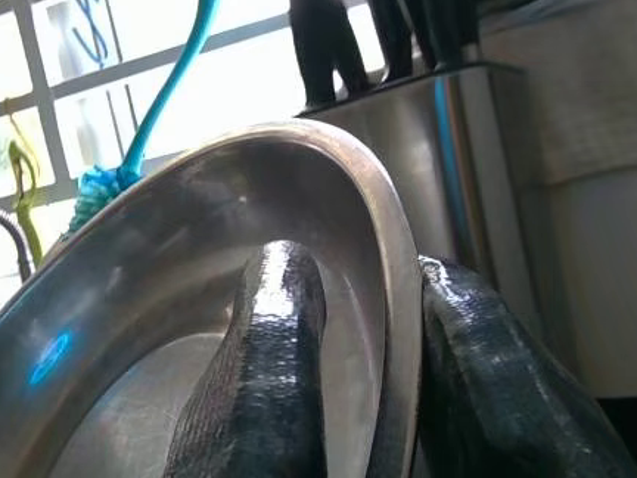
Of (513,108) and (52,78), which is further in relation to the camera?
(52,78)

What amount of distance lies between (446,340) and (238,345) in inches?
1.03

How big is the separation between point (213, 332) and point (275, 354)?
0.122m

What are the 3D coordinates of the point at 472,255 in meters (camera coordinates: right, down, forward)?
(0.069, 0.007, 0.267)

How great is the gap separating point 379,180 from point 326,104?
19.5 centimetres

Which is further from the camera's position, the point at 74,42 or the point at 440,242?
the point at 74,42

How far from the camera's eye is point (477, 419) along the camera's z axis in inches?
2.49

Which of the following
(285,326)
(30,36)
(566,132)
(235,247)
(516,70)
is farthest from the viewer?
(30,36)

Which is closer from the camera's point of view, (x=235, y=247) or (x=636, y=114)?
(x=235, y=247)

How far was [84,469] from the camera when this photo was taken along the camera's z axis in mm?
189

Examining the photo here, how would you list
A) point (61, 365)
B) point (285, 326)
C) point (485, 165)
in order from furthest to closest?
point (485, 165), point (61, 365), point (285, 326)

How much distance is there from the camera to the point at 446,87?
0.261 meters

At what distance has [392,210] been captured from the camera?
0.340 ft

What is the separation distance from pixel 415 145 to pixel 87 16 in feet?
1.648

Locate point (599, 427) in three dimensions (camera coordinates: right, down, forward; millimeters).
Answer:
(29, 20, 63)

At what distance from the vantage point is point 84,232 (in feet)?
0.719

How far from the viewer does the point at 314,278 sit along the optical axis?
0.089 m

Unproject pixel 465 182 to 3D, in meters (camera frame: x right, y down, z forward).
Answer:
(0.065, -0.025, 0.264)

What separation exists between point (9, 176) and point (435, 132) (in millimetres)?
568

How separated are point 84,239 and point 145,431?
0.261 feet

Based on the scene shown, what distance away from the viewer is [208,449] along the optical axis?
59 millimetres

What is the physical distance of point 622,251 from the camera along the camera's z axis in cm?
35.3

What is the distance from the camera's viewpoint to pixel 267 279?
84 mm
